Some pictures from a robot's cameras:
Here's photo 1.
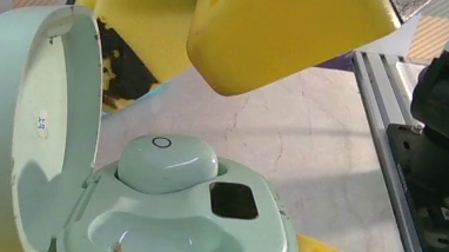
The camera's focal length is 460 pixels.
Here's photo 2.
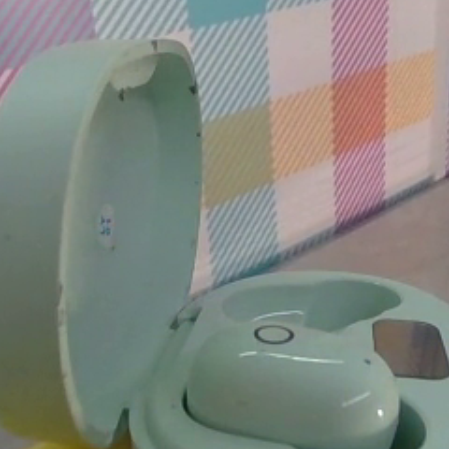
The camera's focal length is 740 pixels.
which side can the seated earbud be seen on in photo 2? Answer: right
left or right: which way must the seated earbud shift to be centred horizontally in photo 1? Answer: right
